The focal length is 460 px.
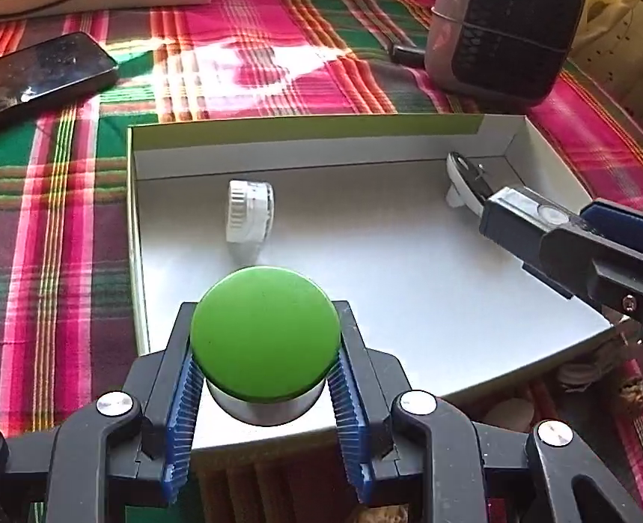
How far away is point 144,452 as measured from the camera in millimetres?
74

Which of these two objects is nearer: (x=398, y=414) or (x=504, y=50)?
(x=398, y=414)

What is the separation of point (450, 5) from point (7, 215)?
1.013ft

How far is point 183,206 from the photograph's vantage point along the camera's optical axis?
0.214m

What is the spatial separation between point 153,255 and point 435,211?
14.9 cm

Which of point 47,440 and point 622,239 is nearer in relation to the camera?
point 47,440

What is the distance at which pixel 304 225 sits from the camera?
22.4cm

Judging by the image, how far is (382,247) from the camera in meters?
0.227

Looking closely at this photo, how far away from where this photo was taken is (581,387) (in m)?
0.200

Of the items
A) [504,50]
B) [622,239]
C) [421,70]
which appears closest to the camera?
[622,239]

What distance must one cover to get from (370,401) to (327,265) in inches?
5.13

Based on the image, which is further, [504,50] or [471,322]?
[504,50]

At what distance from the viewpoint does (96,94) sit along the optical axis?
251mm

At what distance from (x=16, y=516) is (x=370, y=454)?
0.215ft

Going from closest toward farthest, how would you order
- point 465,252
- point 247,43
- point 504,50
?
point 465,252 < point 504,50 < point 247,43

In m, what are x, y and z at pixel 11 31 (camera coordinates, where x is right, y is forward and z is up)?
(-0.255, 0.283, 0.185)

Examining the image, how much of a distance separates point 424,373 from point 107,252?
15.0 centimetres

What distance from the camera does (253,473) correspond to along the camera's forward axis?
154mm

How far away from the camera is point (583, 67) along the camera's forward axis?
657 millimetres

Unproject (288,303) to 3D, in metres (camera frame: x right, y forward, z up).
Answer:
(-0.007, 0.106, -0.010)

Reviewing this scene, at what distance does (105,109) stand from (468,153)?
9.05 inches

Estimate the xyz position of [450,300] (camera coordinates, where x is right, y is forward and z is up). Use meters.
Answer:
(0.062, 0.217, -0.019)

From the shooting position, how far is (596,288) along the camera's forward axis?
0.392ft
